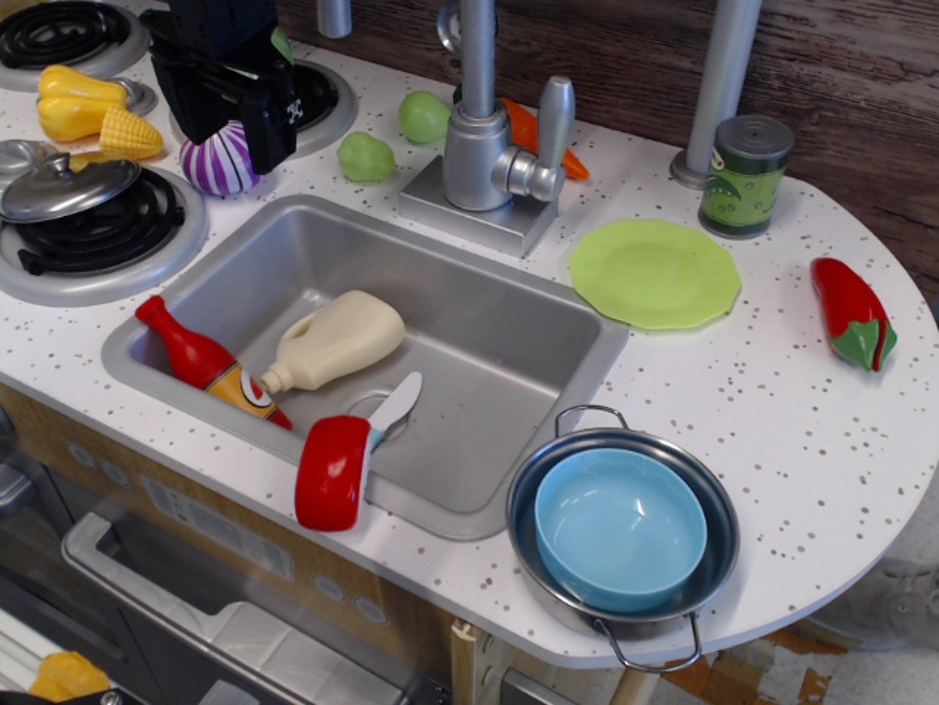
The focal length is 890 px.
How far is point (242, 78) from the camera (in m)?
0.47
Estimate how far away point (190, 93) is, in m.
0.49
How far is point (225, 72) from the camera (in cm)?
46.9
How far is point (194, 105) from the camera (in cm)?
49.8
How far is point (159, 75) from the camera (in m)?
0.48
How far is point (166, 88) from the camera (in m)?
0.48
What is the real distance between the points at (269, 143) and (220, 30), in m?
0.06
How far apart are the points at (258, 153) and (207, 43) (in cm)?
6.0
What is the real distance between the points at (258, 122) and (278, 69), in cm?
3.0
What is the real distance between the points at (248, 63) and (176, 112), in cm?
7.5
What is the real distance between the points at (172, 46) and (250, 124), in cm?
6.5
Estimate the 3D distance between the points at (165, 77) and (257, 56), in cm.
6.4
